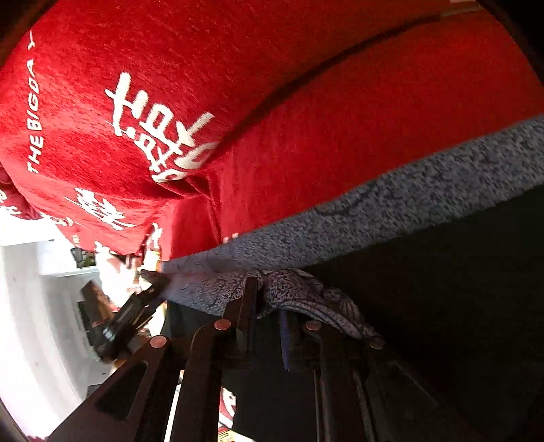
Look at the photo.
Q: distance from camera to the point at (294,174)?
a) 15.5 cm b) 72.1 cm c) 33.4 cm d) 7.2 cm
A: a) 15.5 cm
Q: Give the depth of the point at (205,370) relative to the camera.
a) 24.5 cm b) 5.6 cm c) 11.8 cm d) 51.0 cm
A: b) 5.6 cm
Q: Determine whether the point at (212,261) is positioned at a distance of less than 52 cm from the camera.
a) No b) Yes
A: b) Yes
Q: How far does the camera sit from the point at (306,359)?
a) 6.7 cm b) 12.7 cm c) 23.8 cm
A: a) 6.7 cm
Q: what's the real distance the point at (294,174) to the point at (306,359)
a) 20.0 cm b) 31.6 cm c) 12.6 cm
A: c) 12.6 cm
